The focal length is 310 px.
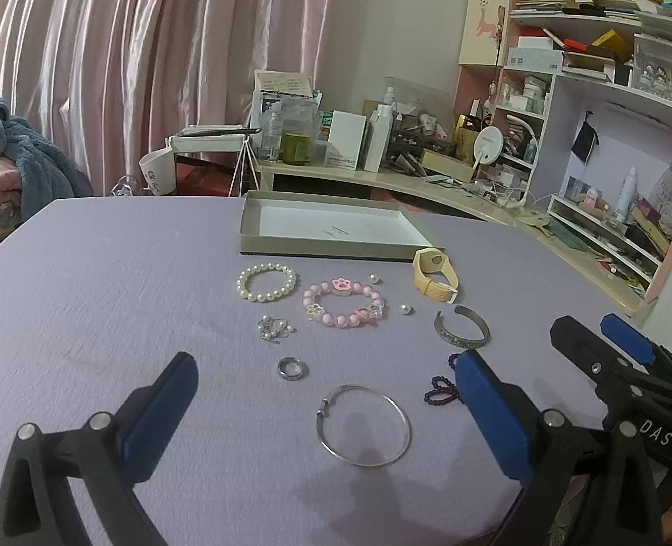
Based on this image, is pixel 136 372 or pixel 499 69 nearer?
pixel 136 372

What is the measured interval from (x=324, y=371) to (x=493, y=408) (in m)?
0.181

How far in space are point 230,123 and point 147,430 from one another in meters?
1.197

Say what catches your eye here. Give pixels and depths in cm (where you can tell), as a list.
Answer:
- thin silver bangle (364, 425)
- pearl bracelet (265, 283)
- ring (293, 369)
- yellow watch strap (434, 274)
- cluttered beige desk (380, 177): 97.8 cm
- engraved silver cuff (461, 327): 32.8 cm

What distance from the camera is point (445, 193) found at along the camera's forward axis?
98.2 cm

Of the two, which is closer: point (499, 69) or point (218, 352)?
point (218, 352)

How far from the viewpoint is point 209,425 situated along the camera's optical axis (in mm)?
183

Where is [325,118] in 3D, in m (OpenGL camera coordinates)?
(-0.032, 0.503, -0.921)

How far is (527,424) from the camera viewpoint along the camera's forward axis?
6.5cm

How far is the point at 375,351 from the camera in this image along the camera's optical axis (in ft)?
0.911

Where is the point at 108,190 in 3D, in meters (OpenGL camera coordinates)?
(-0.886, 0.319, -0.945)

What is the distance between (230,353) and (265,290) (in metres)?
0.097

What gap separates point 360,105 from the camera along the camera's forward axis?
118.4 centimetres

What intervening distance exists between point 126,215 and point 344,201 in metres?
0.395

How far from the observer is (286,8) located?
857mm

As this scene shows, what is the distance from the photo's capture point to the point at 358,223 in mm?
537

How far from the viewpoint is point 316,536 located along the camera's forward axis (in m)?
0.131
